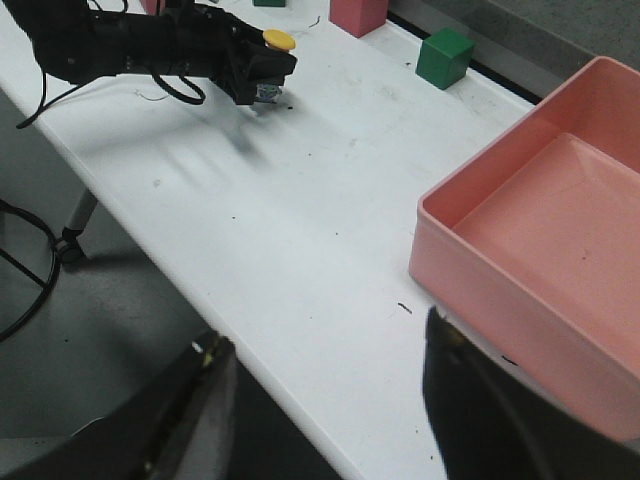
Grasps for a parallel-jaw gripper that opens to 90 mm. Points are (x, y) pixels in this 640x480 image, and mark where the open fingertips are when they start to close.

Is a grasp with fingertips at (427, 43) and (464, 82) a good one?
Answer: Yes

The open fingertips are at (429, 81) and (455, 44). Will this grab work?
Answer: No

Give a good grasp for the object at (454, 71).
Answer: [[412, 54], [450, 85]]

